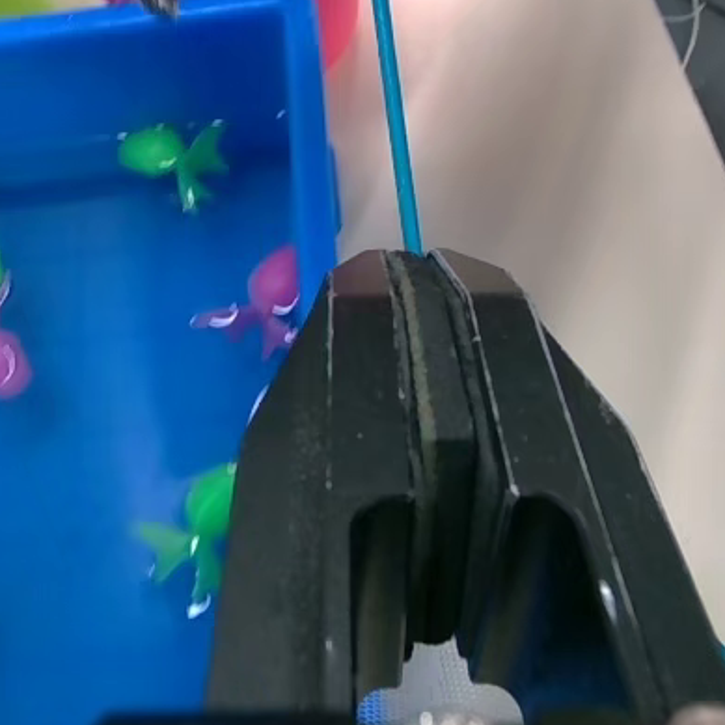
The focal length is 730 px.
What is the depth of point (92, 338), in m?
0.248
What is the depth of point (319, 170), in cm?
21.3
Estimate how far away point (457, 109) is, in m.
0.305
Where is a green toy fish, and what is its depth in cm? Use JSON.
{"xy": [151, 153], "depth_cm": 26.0}
